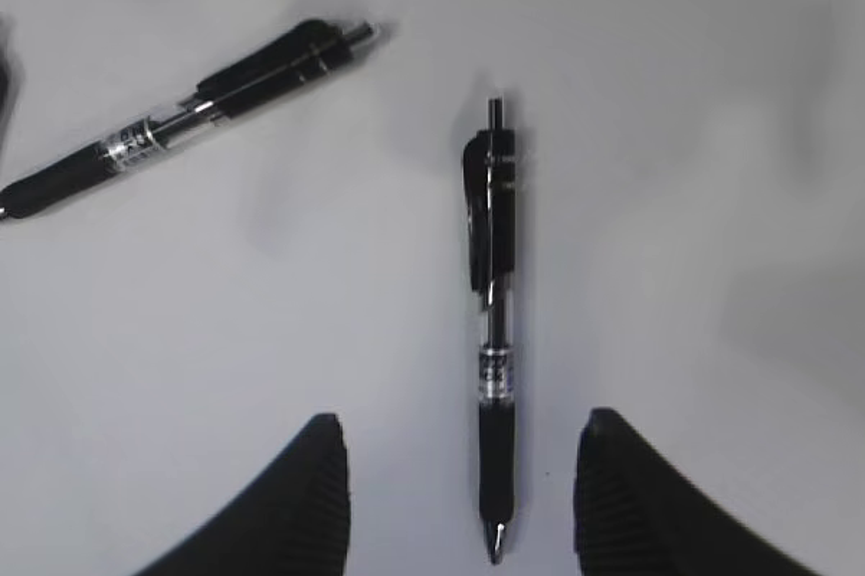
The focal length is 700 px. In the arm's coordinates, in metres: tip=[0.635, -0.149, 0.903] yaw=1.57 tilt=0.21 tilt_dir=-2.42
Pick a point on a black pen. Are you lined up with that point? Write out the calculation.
Black pen: at (495, 326)
Where the gripper would land: (495, 283)
Error right in the picture ≈ 0.001 m
Error up in the picture ≈ -0.013 m
Picture right, in the arm's axes = (cos(yaw), sin(yaw)) = (cos(1.57), sin(1.57)) = (0.001, 1.000)
Picture up, in the arm's axes = (-sin(yaw), cos(yaw)) = (-1.000, 0.001)
Move = error right × picture right + error up × picture up = 0.001 × (0.001, 1.000) + (-0.013) × (-1.000, 0.001) = (0.013, 0.001) m
New position = tip + move = (0.635, -0.149) + (0.013, 0.001) = (0.648, -0.148) m
Length of the move = √(0.013² + 0.001²) = 0.013 m
Lined up (within 0.02 m)? 0.013 < 0.02, so yes
